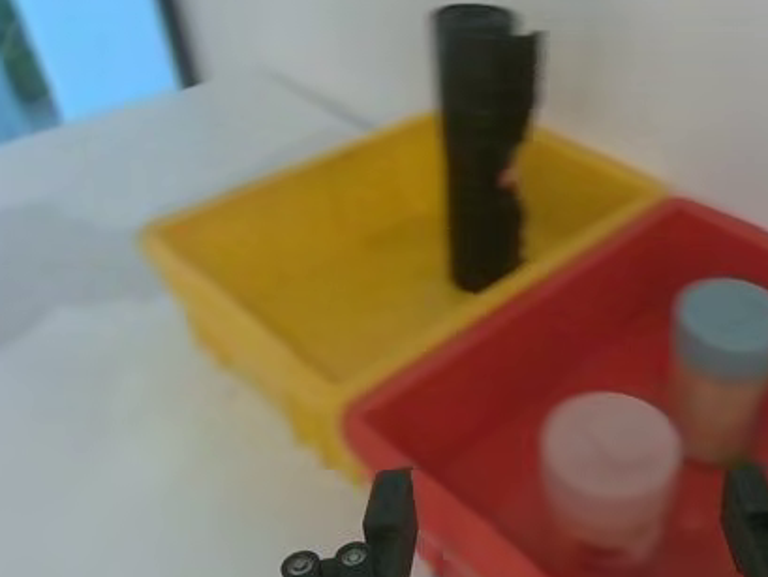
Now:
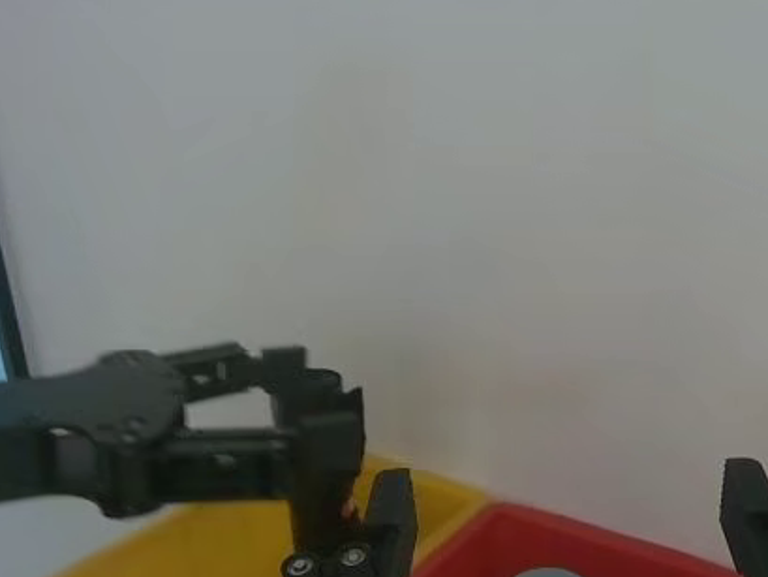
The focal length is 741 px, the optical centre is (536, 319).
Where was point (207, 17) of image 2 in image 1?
out of view
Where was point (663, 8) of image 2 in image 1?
out of view
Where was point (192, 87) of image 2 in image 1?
out of view
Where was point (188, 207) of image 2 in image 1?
out of view
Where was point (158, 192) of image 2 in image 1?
out of view
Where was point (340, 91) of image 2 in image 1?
out of view
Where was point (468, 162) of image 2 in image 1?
out of view
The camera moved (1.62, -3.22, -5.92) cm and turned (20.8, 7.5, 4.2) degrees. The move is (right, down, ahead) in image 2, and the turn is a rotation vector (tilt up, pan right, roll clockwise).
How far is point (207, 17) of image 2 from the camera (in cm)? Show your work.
In image 1: out of view, so can't triangulate
Depth ≈ 52.6 cm
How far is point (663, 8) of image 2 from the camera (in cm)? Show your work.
In image 1: out of view, so can't triangulate
Depth ≈ 36.5 cm
